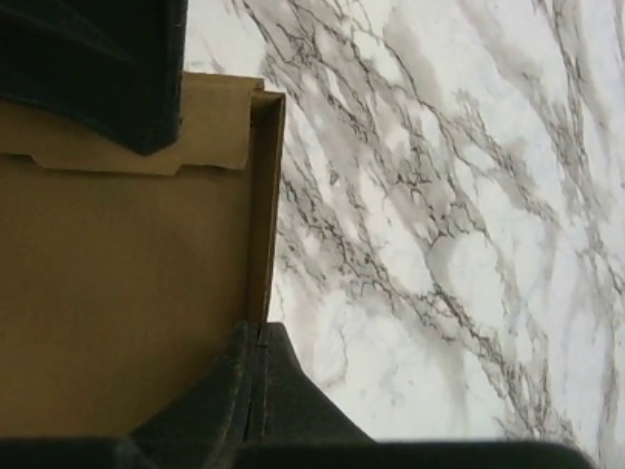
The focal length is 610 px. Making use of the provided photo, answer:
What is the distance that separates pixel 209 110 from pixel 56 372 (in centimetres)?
8.0

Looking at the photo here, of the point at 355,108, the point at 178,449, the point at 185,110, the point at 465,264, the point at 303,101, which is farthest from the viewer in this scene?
the point at 465,264

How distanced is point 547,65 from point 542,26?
0.023 m

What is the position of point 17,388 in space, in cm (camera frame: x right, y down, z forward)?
(-7.8, 4.1, 15.6)

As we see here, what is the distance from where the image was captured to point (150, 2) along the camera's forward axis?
0.110 meters

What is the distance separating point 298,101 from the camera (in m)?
0.251

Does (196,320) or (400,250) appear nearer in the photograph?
(196,320)

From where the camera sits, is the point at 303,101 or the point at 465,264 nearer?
the point at 303,101

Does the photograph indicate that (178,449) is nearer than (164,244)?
Yes

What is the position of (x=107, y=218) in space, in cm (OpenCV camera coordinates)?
(-5.6, -0.4, 16.3)

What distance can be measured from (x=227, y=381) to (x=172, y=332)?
65 millimetres

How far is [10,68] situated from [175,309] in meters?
0.073

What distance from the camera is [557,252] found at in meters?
0.397

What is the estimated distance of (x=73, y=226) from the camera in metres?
0.162

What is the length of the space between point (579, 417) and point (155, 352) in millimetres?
358

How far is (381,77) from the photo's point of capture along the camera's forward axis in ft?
0.931

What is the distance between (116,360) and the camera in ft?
0.525

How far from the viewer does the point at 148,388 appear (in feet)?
0.525

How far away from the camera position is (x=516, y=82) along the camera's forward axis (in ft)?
1.186

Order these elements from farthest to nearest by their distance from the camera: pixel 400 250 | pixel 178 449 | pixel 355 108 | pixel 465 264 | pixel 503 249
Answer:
1. pixel 503 249
2. pixel 465 264
3. pixel 400 250
4. pixel 355 108
5. pixel 178 449

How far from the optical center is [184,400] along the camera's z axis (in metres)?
0.093

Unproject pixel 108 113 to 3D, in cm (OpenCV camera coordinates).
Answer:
(-4.6, -2.7, 13.6)

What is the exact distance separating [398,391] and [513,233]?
127 mm
